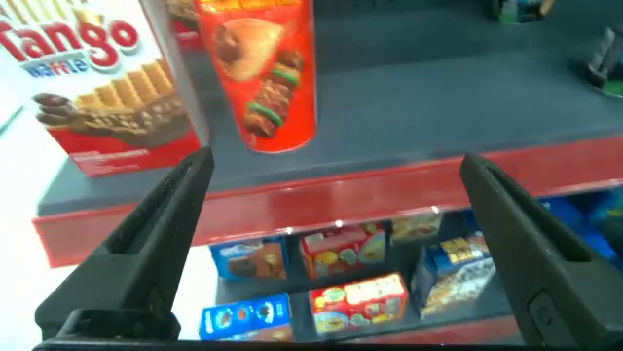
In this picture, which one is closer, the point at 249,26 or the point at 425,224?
the point at 249,26

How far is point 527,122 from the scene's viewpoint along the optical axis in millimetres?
252

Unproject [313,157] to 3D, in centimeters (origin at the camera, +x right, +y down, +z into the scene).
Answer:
(0.2, -1.6, 23.6)

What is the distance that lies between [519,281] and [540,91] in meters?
0.264

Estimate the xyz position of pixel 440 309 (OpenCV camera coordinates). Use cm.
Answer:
(21.7, 22.1, 53.4)

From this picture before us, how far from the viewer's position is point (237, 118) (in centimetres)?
22.8

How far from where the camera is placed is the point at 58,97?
18.5 cm

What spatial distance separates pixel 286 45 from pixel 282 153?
0.253ft

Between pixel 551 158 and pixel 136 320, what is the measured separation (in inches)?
10.85

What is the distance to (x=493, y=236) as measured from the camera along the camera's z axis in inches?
4.04

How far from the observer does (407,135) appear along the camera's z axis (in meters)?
0.249

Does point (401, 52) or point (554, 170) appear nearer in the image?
point (554, 170)

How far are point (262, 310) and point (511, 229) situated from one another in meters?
0.449

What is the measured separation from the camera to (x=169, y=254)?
0.089 meters

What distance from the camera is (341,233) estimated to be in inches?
22.18

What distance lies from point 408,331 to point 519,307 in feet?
1.636

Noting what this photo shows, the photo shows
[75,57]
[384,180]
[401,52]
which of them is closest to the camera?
[75,57]

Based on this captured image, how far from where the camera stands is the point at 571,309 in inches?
2.76

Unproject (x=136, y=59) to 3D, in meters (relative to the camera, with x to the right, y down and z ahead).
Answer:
(-0.103, -0.070, 0.186)

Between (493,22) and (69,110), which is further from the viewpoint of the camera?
(493,22)

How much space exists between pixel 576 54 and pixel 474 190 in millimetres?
326

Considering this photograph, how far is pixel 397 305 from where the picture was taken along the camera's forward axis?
0.509m

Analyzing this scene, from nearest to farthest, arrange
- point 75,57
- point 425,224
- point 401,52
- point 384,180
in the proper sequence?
point 75,57, point 384,180, point 401,52, point 425,224
